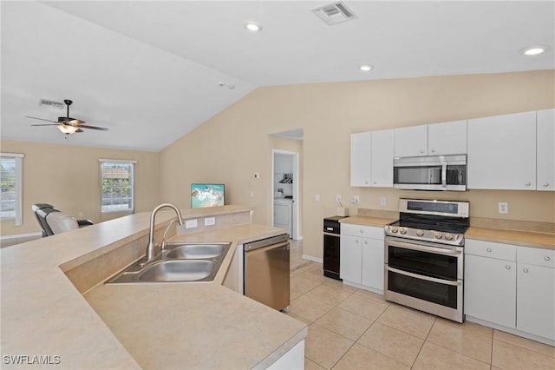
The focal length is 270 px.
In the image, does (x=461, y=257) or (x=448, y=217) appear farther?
(x=448, y=217)

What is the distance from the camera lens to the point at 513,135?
2.64 metres

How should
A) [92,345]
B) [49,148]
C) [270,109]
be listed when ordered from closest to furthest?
[92,345] → [270,109] → [49,148]

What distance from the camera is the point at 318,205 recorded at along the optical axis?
4.63 meters

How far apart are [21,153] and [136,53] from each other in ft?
15.5

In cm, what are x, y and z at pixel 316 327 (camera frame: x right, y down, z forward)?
(37, 138, 264)

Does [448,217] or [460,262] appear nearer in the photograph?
[460,262]

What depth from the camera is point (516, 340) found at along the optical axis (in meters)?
2.41

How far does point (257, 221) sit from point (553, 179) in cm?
441

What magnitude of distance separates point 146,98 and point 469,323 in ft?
19.8

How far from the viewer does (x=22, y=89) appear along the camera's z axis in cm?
444

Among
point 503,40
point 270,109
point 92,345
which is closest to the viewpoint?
point 92,345

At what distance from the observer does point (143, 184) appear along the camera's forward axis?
27.3 ft

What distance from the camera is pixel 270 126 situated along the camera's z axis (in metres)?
5.33

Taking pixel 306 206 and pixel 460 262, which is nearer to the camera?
pixel 460 262

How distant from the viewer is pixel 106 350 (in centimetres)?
64

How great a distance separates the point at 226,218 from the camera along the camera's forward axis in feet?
9.86

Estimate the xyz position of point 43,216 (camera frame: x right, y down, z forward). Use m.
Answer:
(-3.41, 0.46, 3.97)

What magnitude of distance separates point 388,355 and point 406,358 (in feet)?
0.45

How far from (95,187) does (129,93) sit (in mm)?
3785

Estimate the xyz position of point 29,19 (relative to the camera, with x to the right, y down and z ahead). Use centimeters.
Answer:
(-285, -190, 312)

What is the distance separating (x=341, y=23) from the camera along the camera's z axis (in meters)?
2.27

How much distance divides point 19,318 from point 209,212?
2.11 m
